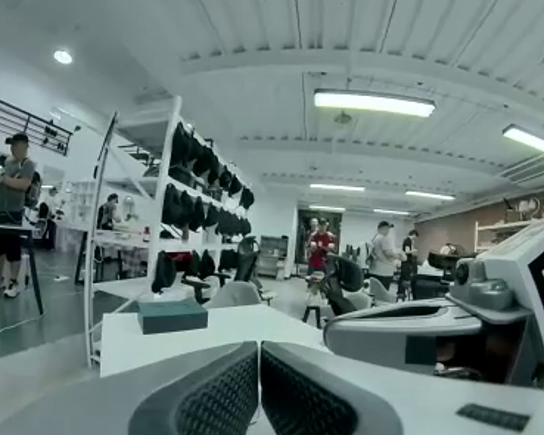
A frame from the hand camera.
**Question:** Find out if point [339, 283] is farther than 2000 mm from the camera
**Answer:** nope

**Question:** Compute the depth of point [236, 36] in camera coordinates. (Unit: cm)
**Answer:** I'd estimate 173.5 cm.

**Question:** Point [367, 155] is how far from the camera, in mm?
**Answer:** It's about 3634 mm away.

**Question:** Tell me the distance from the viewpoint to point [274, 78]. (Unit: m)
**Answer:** It's about 2.316 m away.

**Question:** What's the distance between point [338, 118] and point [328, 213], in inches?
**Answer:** ~106.5 in

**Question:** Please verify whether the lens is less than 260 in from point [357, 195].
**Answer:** yep

